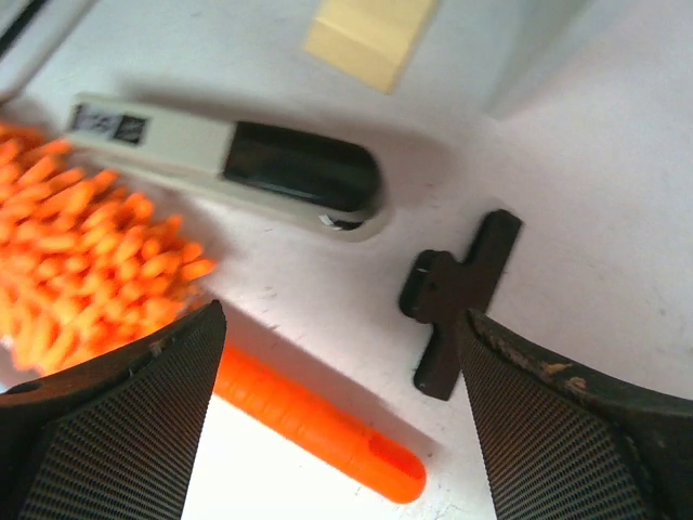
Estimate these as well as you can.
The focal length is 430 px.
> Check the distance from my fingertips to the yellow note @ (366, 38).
15.2 centimetres
